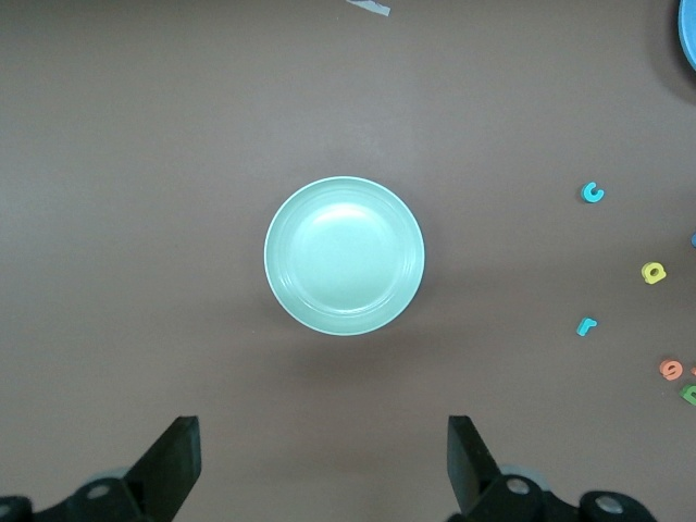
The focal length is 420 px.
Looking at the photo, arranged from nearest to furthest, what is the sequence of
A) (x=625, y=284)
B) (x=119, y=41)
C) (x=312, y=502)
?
(x=119, y=41), (x=625, y=284), (x=312, y=502)

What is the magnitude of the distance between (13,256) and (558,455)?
77.8 cm

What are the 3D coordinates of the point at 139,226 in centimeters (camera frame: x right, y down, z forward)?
(-27.2, -5.0, 53.9)

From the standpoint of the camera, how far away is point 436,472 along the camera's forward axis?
0.583m

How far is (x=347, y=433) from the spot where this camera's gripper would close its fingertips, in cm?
44.4

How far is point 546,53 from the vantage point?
512mm

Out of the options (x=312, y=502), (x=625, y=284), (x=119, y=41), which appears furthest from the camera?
(x=312, y=502)

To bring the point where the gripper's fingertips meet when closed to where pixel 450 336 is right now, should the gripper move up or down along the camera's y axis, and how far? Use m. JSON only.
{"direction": "down", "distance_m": 0.032}

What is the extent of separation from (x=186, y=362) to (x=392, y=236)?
0.321 m

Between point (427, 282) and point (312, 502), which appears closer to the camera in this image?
point (427, 282)

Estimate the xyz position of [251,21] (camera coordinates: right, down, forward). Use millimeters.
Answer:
(-121, -297, 507)

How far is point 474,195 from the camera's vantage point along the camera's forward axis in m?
0.534

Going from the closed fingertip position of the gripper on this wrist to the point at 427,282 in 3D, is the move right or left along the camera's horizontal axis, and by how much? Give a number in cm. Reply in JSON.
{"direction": "right", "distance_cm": 11.0}

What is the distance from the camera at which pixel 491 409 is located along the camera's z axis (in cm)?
57.1

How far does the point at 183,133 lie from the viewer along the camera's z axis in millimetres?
524

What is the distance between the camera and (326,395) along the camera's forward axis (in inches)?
22.37

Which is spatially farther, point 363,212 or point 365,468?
point 365,468

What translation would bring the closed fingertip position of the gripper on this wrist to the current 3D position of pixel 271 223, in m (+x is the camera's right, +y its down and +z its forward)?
(-0.087, -0.114, 0.349)

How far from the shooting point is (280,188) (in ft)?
1.748

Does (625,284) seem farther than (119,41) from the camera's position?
Yes

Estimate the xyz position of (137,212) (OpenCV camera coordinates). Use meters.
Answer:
(-0.274, -0.068, 0.537)

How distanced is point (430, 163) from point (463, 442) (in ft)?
1.460

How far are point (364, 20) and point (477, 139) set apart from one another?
0.200 meters

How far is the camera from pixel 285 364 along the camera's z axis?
22.16 inches

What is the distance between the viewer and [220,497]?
58.8 cm

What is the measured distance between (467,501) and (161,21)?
0.593 m

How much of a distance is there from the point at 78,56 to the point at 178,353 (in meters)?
0.392
